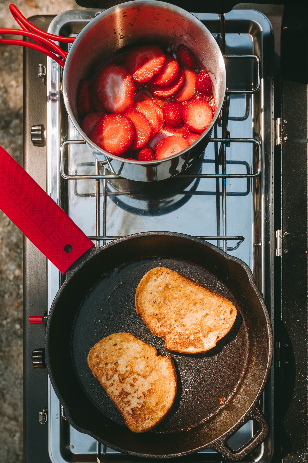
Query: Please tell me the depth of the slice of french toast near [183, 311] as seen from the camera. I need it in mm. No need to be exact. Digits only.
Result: 465
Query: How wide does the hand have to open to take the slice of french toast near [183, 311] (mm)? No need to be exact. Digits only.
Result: 86
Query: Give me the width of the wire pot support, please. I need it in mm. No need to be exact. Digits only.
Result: 237
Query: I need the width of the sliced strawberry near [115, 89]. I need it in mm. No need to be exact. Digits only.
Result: 40
